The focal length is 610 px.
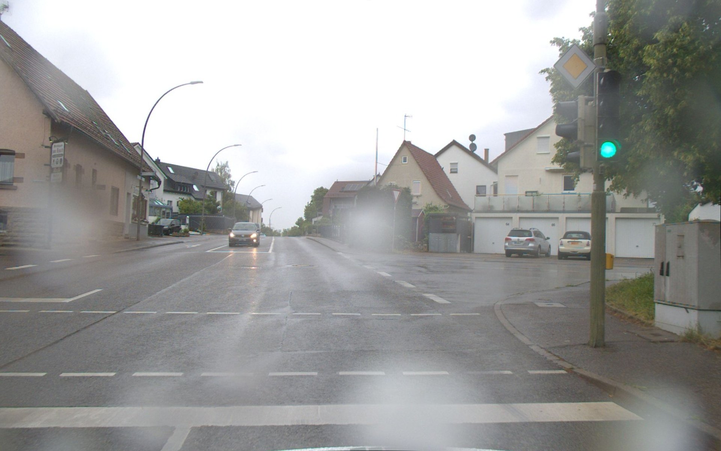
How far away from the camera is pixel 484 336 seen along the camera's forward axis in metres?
8.45

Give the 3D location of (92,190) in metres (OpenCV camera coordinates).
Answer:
(-14.43, -1.58, 31.89)

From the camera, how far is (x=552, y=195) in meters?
42.6

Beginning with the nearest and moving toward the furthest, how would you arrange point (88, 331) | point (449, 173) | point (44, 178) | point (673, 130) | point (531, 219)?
1. point (88, 331)
2. point (673, 130)
3. point (44, 178)
4. point (531, 219)
5. point (449, 173)

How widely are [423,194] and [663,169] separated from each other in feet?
166

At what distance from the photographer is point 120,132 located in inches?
1825

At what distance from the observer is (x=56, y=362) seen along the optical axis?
21.9ft

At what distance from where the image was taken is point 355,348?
7.63 metres

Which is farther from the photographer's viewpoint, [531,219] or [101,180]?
[531,219]

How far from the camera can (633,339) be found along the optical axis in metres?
7.87

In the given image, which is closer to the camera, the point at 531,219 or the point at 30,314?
the point at 30,314

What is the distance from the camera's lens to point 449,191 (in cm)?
6557

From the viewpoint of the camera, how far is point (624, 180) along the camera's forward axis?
1153 centimetres

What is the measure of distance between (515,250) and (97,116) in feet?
93.4

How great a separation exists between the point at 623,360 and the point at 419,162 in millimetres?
55623

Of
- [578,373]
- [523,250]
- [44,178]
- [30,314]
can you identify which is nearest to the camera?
[578,373]

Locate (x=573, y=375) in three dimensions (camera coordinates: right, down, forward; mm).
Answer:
(2170, 1530, 6339)

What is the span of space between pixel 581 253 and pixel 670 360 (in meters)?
25.3

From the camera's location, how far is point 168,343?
7737mm

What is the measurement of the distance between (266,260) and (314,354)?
55.9ft

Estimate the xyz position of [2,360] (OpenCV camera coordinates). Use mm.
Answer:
(-4048, 1466, 6747)

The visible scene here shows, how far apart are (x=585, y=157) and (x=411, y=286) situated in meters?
5.13

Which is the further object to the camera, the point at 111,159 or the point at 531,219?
the point at 531,219
